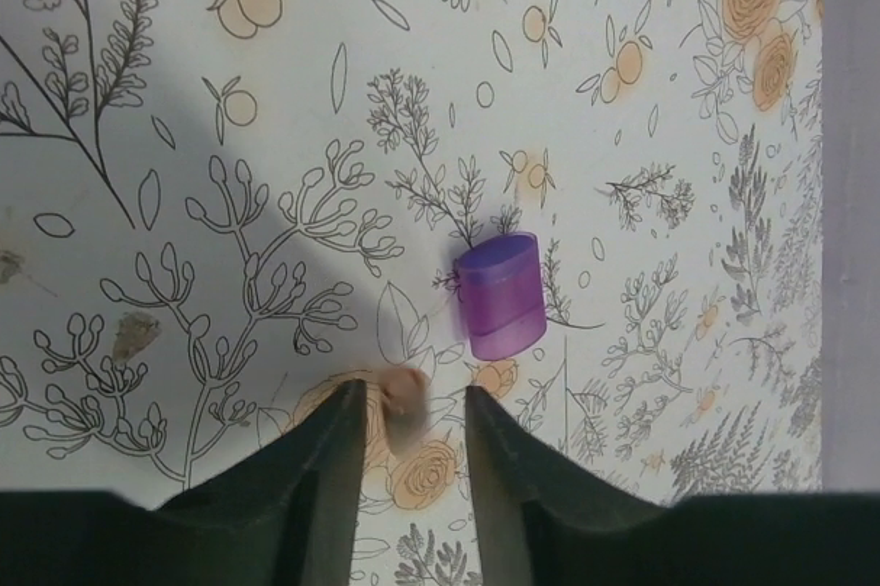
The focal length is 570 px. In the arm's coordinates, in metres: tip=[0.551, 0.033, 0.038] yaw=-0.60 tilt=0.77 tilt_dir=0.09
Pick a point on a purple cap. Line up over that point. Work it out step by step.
Purple cap: pixel (499, 271)
Going straight down, the gripper lands at: (379, 371)
Gap right in the image ≈ 0.029 m
Gap up in the image ≈ 0.028 m
Image right, in the arm's axes = (cos(yaw), sin(yaw)) = (cos(-0.60), sin(-0.60)) = (0.825, -0.565)
Image up, in the arm's axes = (-sin(yaw), cos(yaw)) = (0.565, 0.825)
Move = gap right * image right + gap up * image up = 0.029 * (0.825, -0.565) + 0.028 * (0.565, 0.825) = (0.040, 0.007) m
Target = tip + move = (0.551, 0.033) + (0.040, 0.007) = (0.591, 0.040) m
Length of the move = sqrt(0.040^2 + 0.007^2) = 0.041 m
Lined up before moving (within 0.02 m)? 0.041 >= 0.02, so no
